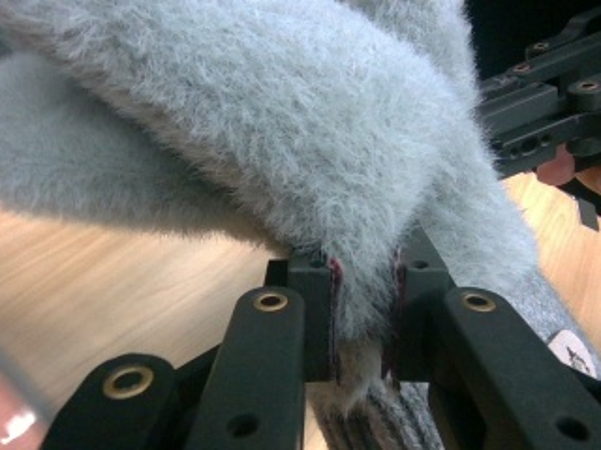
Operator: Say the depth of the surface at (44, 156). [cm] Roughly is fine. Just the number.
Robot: 9
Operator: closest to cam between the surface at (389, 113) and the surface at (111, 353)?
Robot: surface at (389, 113)
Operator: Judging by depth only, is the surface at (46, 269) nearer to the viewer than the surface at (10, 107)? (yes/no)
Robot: no
